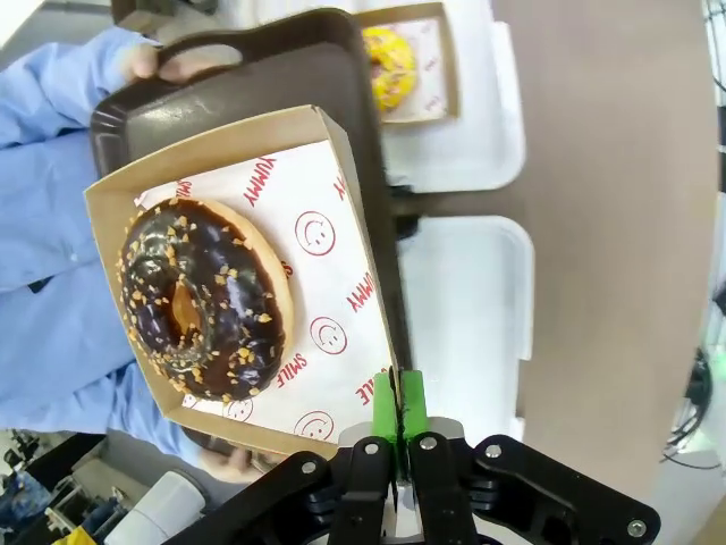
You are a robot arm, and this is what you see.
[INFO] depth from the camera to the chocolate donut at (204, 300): 0.140 m.
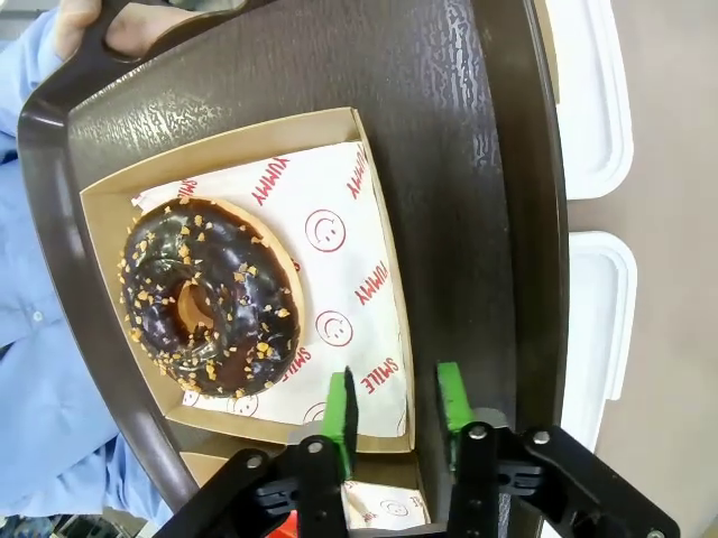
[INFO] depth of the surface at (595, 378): 0.366 m.
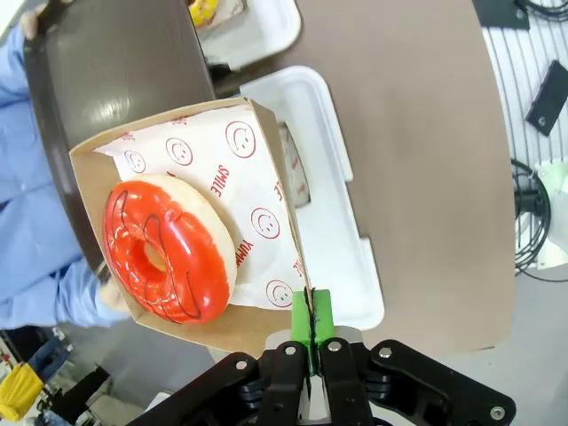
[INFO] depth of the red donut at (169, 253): 0.152 m.
